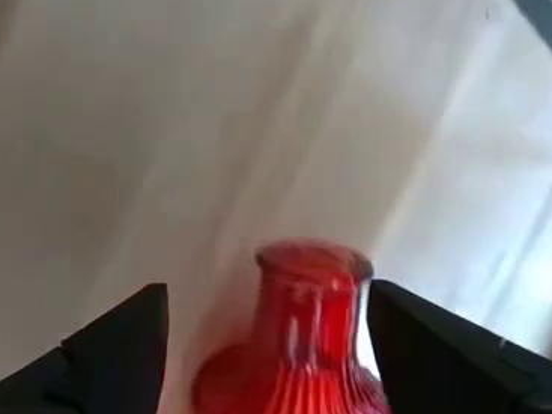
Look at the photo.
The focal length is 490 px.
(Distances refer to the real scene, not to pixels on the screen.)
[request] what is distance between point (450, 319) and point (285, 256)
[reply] approx. 5.3 cm
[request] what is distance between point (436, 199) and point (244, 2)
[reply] approx. 10.5 cm
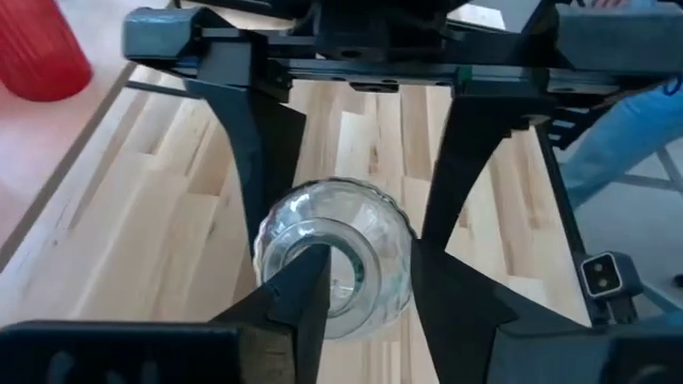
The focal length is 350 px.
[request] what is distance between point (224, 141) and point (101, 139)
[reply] approx. 14.7 cm
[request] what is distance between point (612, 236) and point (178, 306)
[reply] approx. 185.9 cm
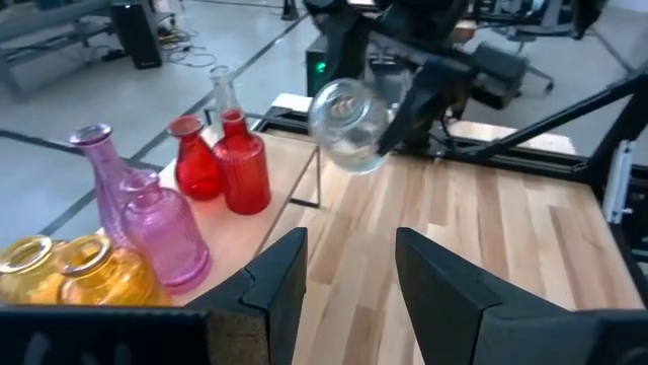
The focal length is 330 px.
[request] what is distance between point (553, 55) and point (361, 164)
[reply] approx. 406.8 cm
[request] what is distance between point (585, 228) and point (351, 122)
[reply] approx. 59.3 cm
